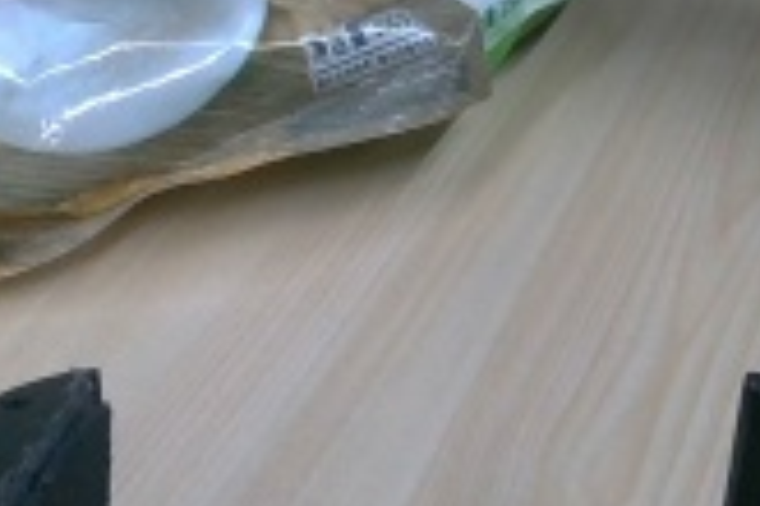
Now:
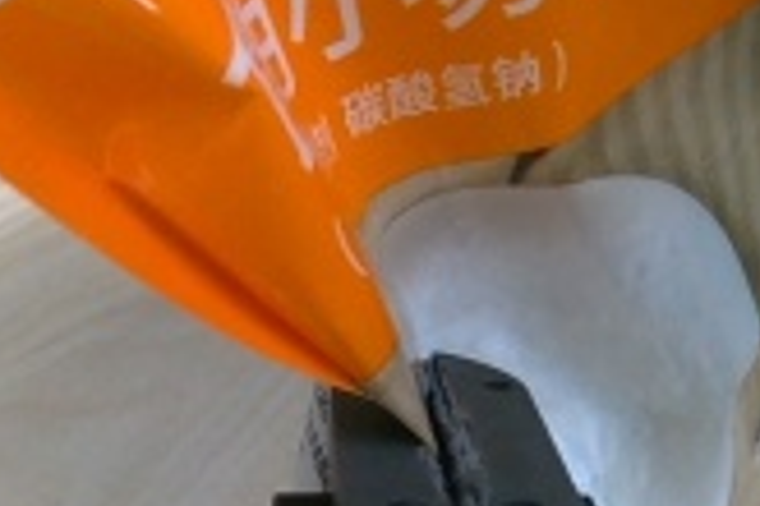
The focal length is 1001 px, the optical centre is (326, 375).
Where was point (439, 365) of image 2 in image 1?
hidden
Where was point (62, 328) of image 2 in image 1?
out of view
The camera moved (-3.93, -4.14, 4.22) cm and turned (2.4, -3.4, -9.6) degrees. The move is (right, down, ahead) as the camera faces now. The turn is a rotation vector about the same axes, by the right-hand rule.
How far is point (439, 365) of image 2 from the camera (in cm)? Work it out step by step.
Same point in image 1: hidden, so can't triangulate
Depth by eye ≈ 11.4 cm
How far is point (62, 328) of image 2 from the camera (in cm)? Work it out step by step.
Same point in image 1: out of view, so can't triangulate
Depth by eye ≈ 20.6 cm
